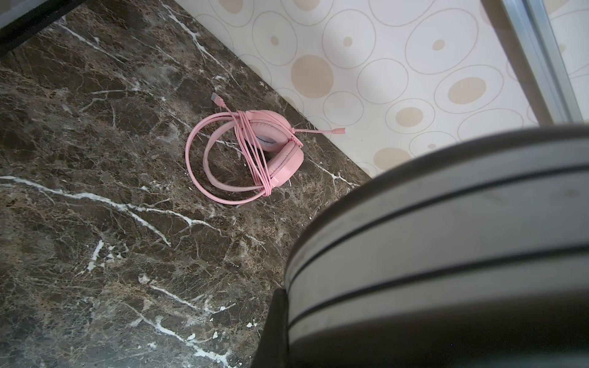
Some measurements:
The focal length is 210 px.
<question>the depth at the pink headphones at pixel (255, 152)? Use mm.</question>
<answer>407</answer>
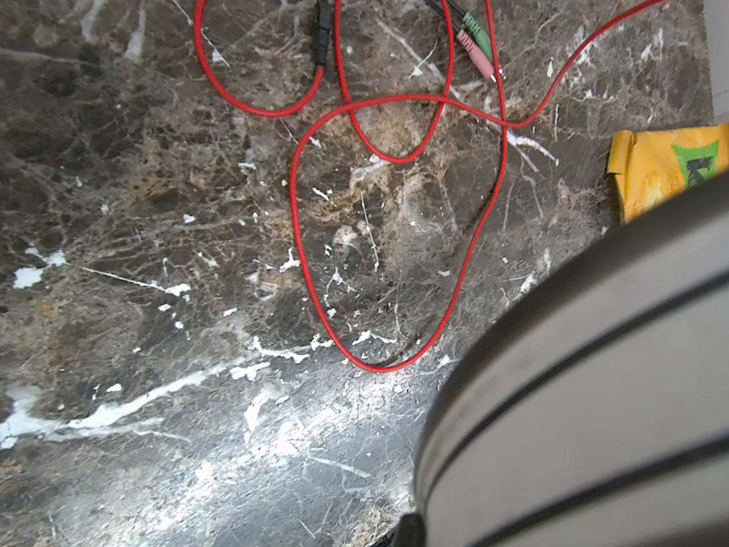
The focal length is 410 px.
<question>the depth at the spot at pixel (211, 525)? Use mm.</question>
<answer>235</answer>
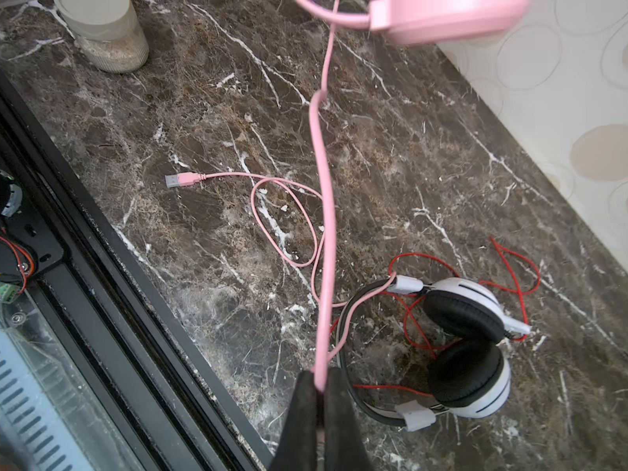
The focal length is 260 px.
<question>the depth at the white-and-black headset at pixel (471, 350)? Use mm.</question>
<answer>340</answer>
